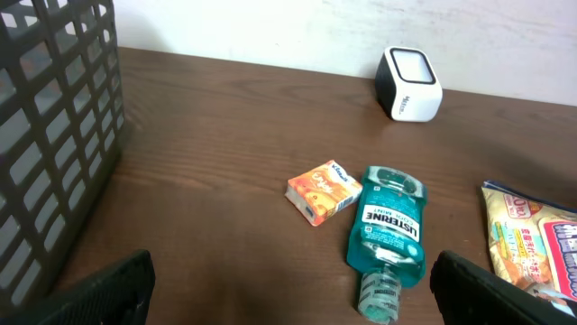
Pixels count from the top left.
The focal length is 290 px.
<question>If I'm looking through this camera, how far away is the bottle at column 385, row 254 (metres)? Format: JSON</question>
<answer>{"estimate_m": 0.26}</answer>
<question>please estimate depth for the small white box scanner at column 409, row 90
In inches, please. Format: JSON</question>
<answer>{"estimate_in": 19}</answer>
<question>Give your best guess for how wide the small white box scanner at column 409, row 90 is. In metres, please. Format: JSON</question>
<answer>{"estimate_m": 0.11}</answer>
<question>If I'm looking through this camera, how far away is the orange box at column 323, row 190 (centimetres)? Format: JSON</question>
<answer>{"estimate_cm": 31}</answer>
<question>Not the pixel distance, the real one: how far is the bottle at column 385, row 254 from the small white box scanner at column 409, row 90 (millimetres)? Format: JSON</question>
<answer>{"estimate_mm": 310}</answer>
